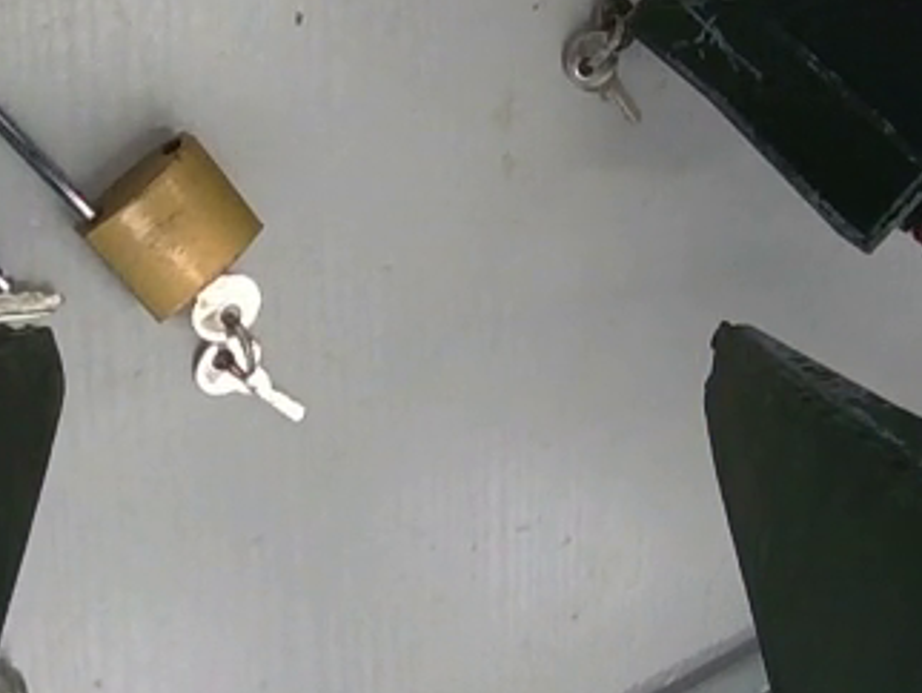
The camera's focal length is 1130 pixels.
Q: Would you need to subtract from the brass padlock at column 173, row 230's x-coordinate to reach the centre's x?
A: No
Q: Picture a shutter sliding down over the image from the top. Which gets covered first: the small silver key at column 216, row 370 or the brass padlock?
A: The brass padlock
